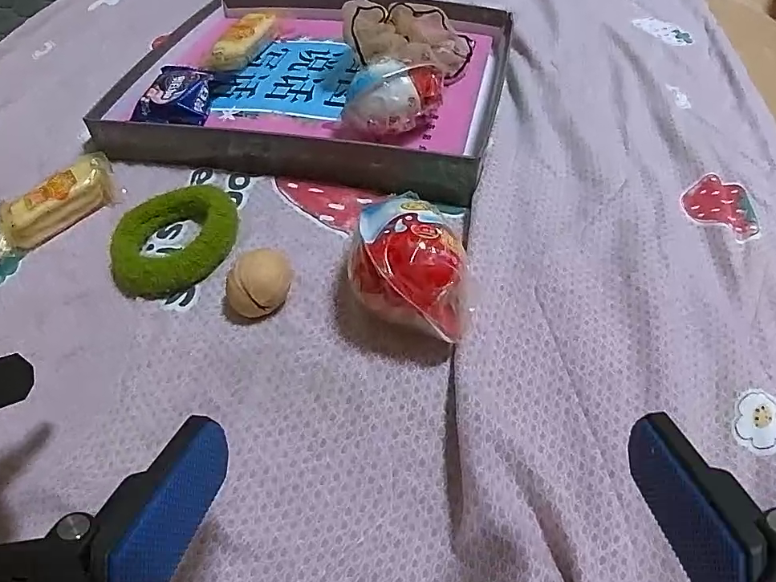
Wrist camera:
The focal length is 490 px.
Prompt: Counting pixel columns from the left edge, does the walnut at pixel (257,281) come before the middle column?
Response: yes

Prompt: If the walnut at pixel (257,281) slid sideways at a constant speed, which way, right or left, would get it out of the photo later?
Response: right

